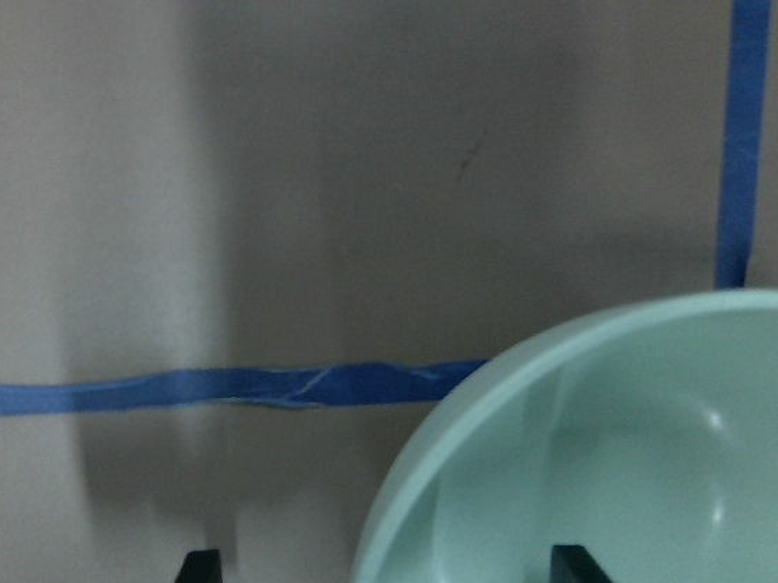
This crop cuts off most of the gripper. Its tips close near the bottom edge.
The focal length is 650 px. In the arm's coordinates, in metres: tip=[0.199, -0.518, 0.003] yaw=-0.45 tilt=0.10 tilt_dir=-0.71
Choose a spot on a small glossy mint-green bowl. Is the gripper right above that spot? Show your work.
Small glossy mint-green bowl: pixel (617, 435)
Where the gripper would land: (383, 572)
Offset right in the image ≈ 0.059 m
Offset up in the image ≈ 0.033 m
Image right, in the arm's axes = (cos(yaw), sin(yaw)) = (cos(-0.45), sin(-0.45)) = (0.900, -0.435)
Image up, in the arm's axes = (-sin(yaw), cos(yaw)) = (0.435, 0.900)
Move = offset right * image right + offset up * image up = 0.059 * (0.900, -0.435) + 0.033 * (0.435, 0.900) = (0.067, 0.004) m
Goal = tip + move = (0.199, -0.518) + (0.067, 0.004) = (0.266, -0.514) m
Length of the move = sqrt(0.067^2 + 0.004^2) = 0.067 m
Lined up (within 0.02 m)? 0.067 >= 0.02, so no
